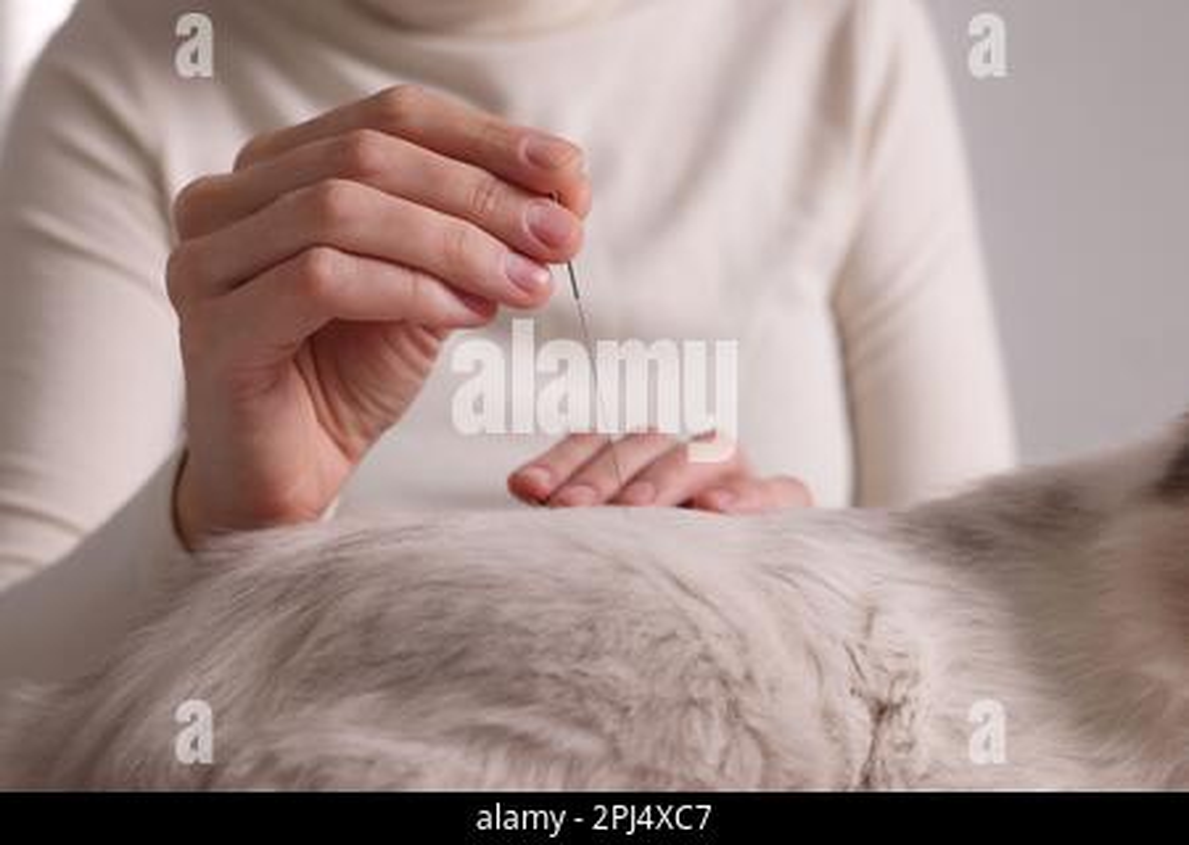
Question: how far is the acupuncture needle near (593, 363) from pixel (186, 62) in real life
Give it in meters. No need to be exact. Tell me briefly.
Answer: The distance of pixel (186, 62) from the acupuncture needle near (593, 363) is about 0.11 m.

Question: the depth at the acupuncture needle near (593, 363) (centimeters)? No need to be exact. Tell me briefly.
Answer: The acupuncture needle near (593, 363) has a depth from the camera of 48 cm.

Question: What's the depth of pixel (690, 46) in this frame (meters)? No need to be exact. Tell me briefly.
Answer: From the viewpoint of this photo, pixel (690, 46) is 0.53 m away.

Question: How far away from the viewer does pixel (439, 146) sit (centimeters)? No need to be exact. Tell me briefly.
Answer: Looking through the camera, pixel (439, 146) is about 36 cm away.

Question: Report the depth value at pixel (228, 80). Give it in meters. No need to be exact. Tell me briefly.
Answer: The range from the camera to pixel (228, 80) is 0.51 m.

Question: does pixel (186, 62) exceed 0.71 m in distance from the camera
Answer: no

